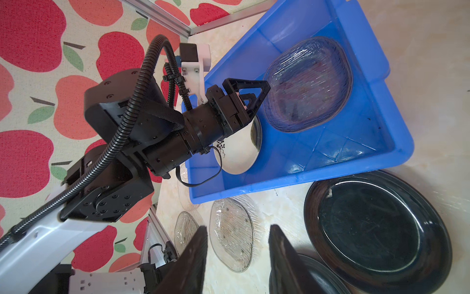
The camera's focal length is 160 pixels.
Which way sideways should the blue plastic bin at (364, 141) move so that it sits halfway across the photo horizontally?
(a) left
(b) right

(a) left

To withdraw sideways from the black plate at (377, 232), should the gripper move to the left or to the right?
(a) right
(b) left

(b) left

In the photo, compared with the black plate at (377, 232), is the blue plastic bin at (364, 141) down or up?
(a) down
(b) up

(b) up

